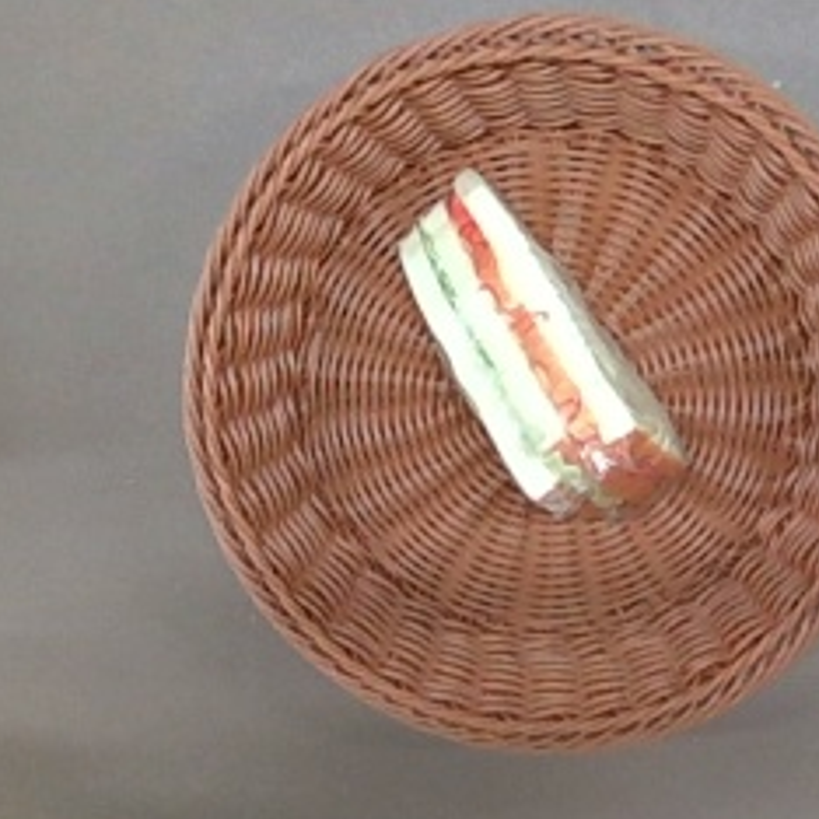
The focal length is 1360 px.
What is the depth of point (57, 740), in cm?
64.1
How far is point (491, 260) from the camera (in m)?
0.52
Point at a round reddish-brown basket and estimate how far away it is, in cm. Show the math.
Location: (330, 551)
Endpoints: (294, 126), (811, 643)
Size in the image = √((811 − 294)² + (643 − 126)²) = 731 px
Actual size ≈ 29.1 cm
Depth = focal length × actual size ÷ size in the image = 1360 × 29.1 ÷ 731 = 54.1 cm
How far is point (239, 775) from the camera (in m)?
0.64
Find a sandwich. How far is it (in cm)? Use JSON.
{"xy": [533, 348], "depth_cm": 49.2}
